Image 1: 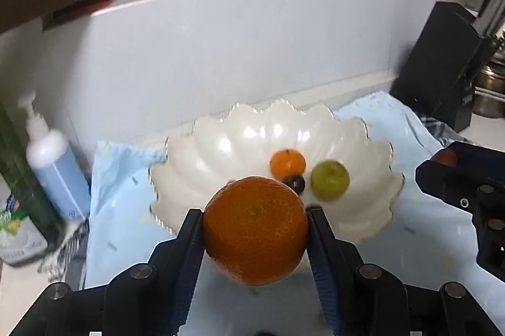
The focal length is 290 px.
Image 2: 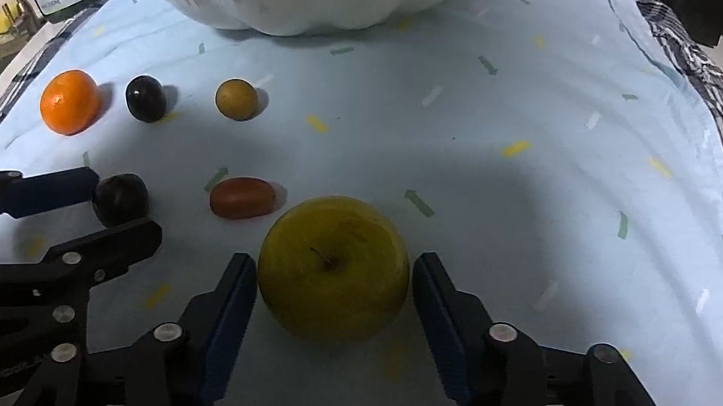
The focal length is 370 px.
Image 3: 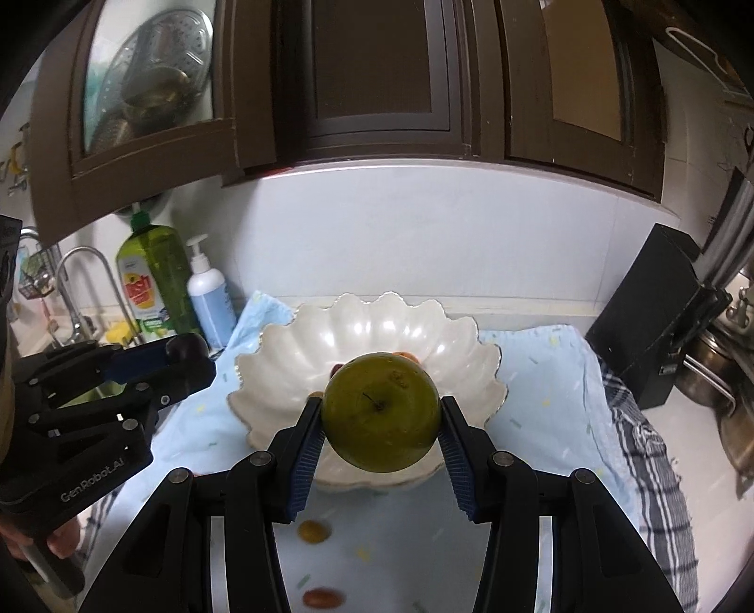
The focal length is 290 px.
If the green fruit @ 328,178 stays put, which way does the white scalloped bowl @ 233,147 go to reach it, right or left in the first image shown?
right
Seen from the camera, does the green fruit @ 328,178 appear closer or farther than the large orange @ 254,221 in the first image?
farther
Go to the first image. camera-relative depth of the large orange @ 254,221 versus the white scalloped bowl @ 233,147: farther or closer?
closer
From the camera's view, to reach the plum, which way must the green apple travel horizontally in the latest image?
left
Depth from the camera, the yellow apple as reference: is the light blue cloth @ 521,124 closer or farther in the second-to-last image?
farther
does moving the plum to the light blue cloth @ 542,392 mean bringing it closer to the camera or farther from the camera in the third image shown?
farther
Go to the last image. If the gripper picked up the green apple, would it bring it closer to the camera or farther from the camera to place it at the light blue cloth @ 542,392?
farther
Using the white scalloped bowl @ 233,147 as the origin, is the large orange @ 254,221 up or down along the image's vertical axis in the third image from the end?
down
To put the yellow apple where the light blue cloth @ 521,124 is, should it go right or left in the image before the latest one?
right
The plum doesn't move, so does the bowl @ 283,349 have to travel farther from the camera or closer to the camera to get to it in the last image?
closer
